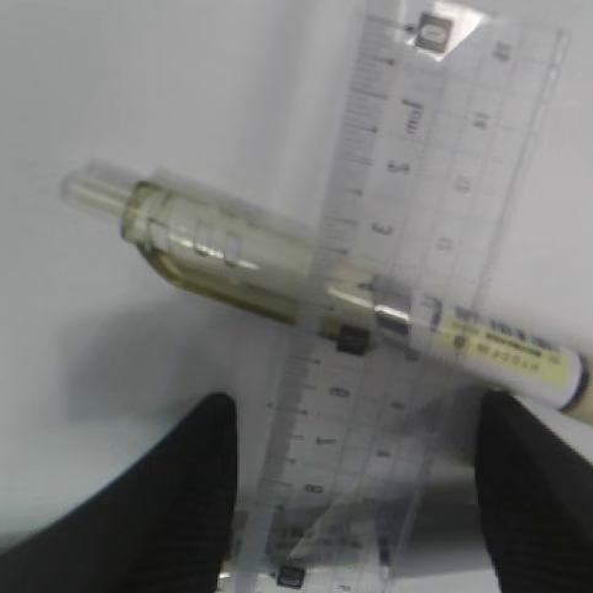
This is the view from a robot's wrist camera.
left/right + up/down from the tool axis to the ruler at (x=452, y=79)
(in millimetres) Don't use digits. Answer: Fifteen millimetres to the right; sixty-seven millimetres up
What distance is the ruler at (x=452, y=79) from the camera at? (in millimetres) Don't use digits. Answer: One hundred one millimetres
